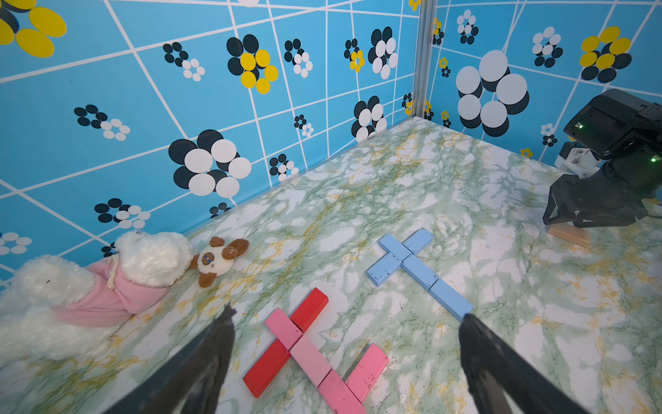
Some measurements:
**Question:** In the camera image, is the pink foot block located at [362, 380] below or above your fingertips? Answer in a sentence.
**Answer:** The pink foot block located at [362, 380] appears below the fingertips in the camera image.

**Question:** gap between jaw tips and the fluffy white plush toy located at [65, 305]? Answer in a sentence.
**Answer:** I'd put it at 43.2 centimeters.

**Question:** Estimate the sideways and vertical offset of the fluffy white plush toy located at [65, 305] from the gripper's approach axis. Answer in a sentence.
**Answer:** In the gripper frame, pointing the fingers straight at the fluffy white plush toy located at [65, 305] calls for a shift of 36.6 centimeters to the left and 17.3 centimeters down.

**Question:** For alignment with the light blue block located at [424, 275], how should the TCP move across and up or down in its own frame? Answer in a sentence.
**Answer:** To center the light blue block located at [424, 275] on the tool axis, the gripper moves 14.4 centimeters to the right and 21.2 centimeters down.

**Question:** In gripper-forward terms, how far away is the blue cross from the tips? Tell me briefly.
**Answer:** Approx. 28.6 centimeters.

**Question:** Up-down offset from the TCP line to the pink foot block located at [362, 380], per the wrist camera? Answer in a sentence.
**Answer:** Move 25.8 centimeters down.

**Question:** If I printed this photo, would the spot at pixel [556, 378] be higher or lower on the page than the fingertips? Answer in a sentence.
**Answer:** In the photo, the spot at pixel [556, 378] appears lower than the fingertips.

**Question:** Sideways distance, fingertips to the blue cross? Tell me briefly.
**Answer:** 11.3 centimeters to the right, more or less.

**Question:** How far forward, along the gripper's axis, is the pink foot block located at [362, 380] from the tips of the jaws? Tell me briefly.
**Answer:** Estimated 10.8 centimeters.

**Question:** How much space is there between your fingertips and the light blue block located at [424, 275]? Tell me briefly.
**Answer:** Around 35.1 centimeters to the light blue block located at [424, 275].

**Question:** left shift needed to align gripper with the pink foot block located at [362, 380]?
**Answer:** nope

